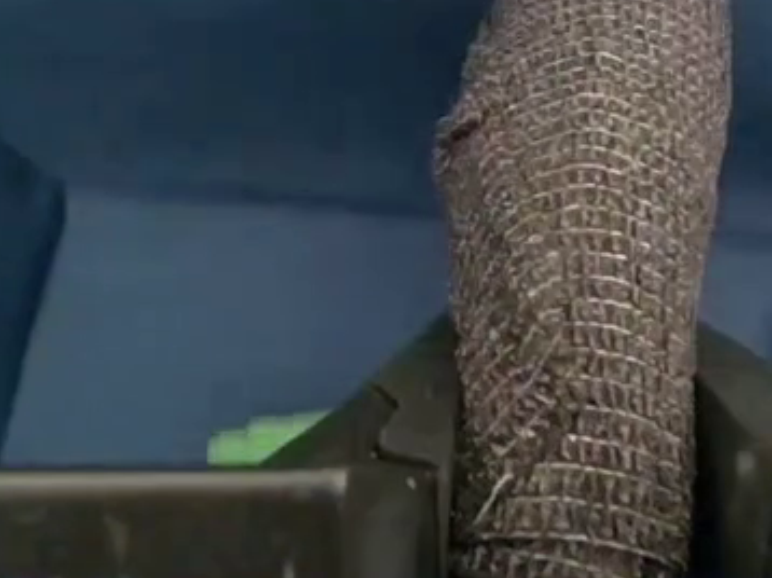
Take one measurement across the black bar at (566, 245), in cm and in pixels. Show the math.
Physical size ≈ 2.8 cm
Edge pixels: (452, 235), (703, 259)
Size in pixels = √((703 − 452)² + (259 − 235)²) = 252 px
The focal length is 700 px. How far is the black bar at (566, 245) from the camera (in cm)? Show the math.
Distance from the camera = focal length × physical size ÷ size in pixels = 700 × 2.8 ÷ 252 = 7.8 cm
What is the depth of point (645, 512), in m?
0.064
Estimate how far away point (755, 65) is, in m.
0.167
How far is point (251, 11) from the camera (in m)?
0.156
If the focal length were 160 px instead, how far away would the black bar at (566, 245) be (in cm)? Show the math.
Distance from the camera = focal length × physical size ÷ size in pixels = 160 × 2.8 ÷ 252 = 1.8 cm
